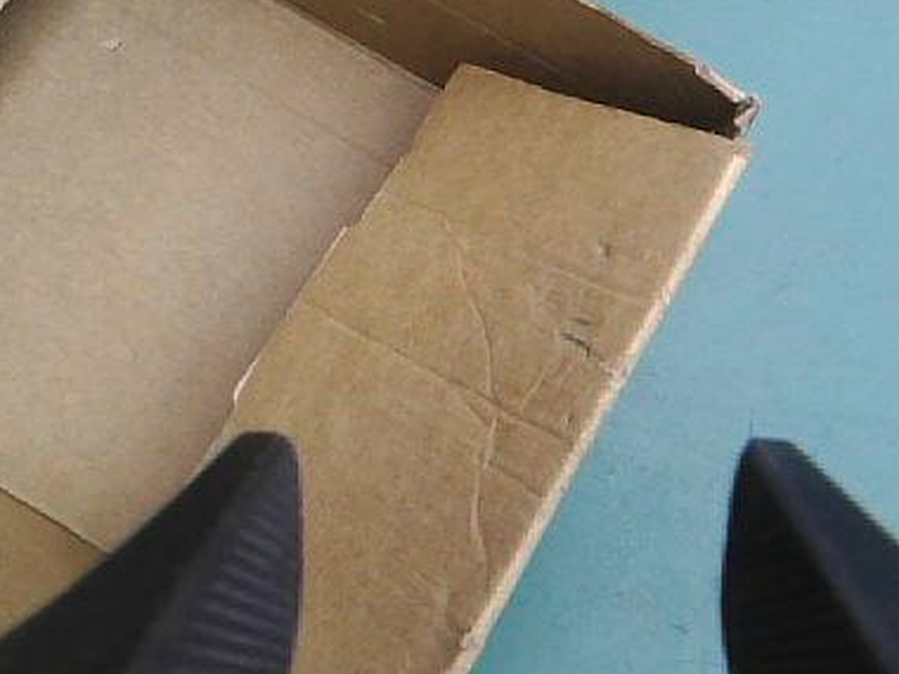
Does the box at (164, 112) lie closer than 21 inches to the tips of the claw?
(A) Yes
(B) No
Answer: A
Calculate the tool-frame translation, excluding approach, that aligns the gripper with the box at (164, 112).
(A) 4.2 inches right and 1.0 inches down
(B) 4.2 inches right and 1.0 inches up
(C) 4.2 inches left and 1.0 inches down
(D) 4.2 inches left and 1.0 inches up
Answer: C
